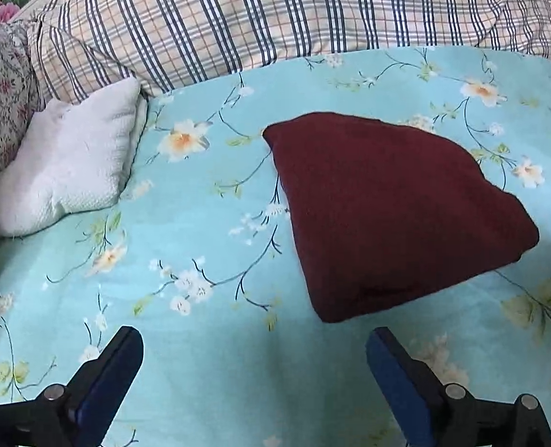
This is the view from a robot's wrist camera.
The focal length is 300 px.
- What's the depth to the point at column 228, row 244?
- Maybe 32 centimeters.
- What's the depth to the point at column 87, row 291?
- Maybe 30 centimeters.
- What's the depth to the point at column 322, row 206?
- Maybe 25 centimeters.
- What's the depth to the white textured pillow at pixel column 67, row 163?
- Maybe 41 centimeters.
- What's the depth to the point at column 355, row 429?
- Maybe 17 centimeters.
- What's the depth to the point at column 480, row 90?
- Maybe 45 centimeters.
